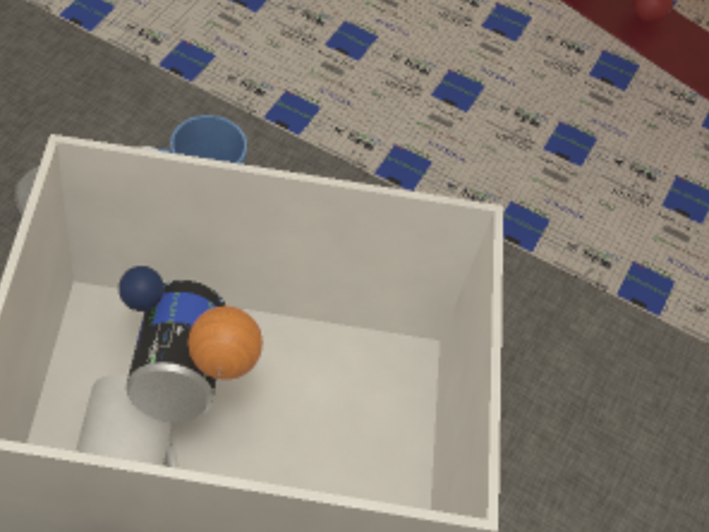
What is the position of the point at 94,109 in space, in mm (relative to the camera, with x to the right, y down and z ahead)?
(-304, -183, 1233)

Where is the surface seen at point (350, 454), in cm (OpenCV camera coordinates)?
(-0.4, 18.1, 102.6)

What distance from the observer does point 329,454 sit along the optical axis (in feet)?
3.355

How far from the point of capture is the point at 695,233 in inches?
82.17

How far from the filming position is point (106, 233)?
1.017 m

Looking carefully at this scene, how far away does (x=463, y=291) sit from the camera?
1028 millimetres

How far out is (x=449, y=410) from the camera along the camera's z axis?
3.272 ft

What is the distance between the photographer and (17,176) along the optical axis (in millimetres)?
1160

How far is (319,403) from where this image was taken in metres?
1.052

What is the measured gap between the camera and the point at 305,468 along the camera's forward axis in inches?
39.77

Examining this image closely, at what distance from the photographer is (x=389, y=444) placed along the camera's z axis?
103.9cm

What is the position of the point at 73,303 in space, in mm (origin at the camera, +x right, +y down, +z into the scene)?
(-288, 38, 1075)
